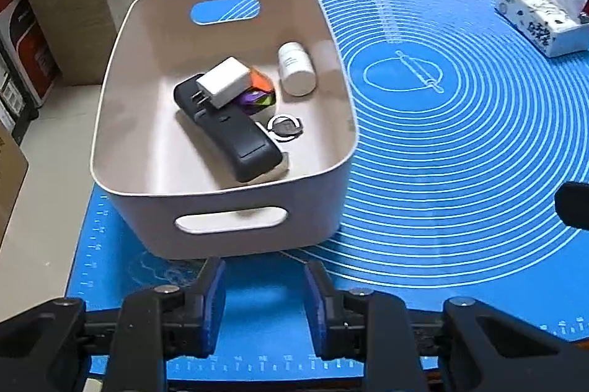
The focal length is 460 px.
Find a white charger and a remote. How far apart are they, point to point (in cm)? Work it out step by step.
White charger: pixel (226, 80), depth: about 46.0 cm
Remote: pixel (243, 142), depth: about 42.0 cm
Gap in the image plane: about 6.7 cm
Depth gap = 46.0 - 42.0 = 4.0 cm
Straight-line distance = sqrt(gap in the image plane^2 + depth gap^2) = sqrt(6.7^2 + 4.0^2) = 7.8 cm
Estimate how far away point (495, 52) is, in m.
0.56
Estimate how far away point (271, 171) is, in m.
0.44
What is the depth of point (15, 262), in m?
0.94
